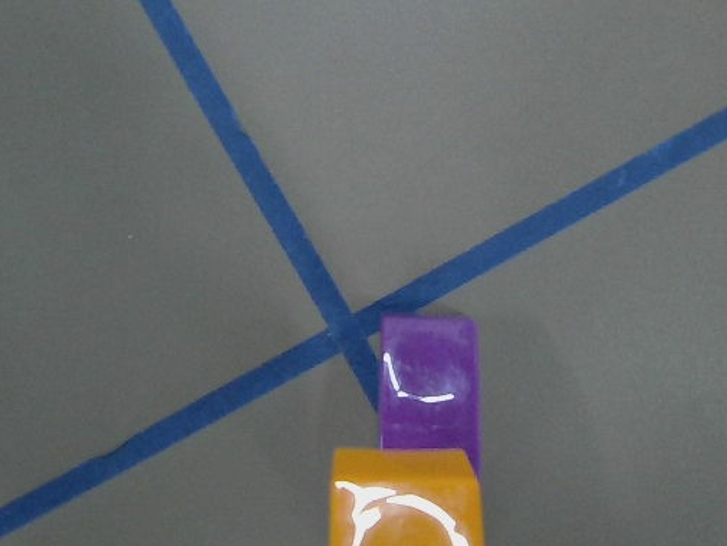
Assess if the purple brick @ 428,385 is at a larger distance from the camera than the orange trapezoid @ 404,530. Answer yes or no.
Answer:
yes
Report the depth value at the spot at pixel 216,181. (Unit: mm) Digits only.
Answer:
237
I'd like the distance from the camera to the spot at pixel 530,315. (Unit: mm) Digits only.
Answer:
235
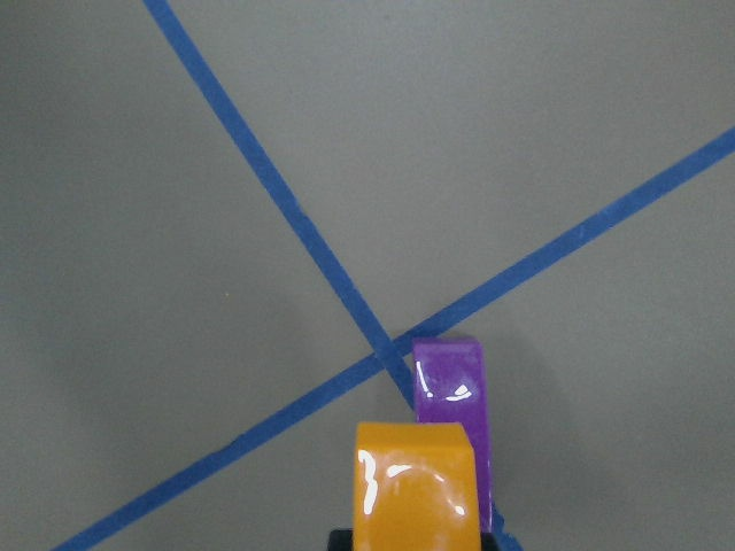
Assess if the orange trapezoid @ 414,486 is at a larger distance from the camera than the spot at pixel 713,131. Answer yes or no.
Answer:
no
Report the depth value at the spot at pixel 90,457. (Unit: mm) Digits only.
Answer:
273
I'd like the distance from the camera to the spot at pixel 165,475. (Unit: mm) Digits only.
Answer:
271
